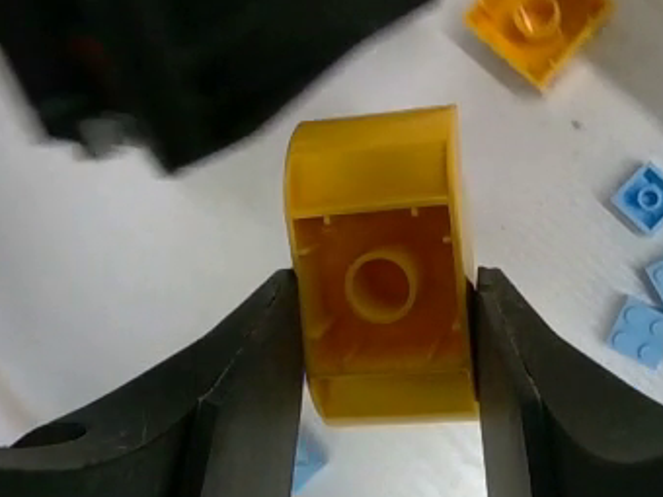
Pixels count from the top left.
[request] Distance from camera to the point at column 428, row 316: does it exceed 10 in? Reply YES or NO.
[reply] NO
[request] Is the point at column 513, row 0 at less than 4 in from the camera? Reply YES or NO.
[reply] NO
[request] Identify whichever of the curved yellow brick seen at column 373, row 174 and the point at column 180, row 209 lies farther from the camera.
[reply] The point at column 180, row 209 is farther.
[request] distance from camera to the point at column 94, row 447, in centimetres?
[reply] Maybe 7.4 cm.
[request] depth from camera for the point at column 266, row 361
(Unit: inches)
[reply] 4.3 in or so.
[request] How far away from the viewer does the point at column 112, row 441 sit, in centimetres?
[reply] 7.6 cm or so.
